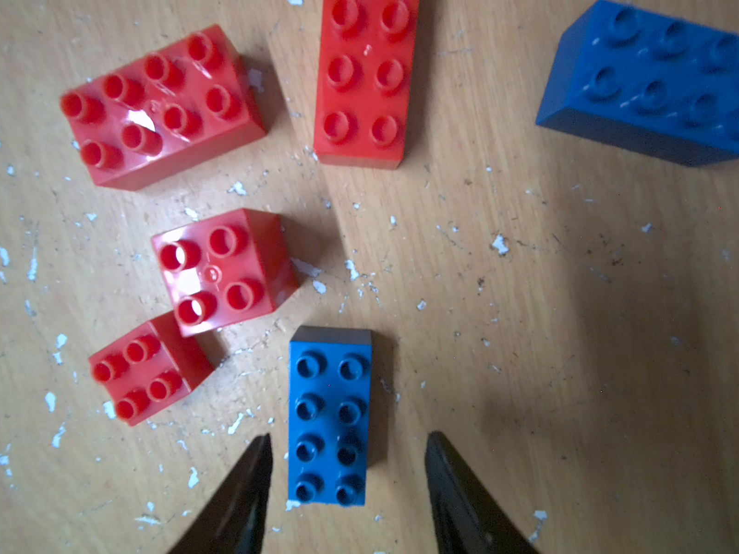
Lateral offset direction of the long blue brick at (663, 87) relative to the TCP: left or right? Should be right.
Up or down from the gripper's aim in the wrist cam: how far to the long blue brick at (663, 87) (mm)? It's 93 millimeters up.
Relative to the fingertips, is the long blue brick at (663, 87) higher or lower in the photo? In the photo, the long blue brick at (663, 87) appears higher than the fingertips.
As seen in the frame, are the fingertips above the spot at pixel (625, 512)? Yes.
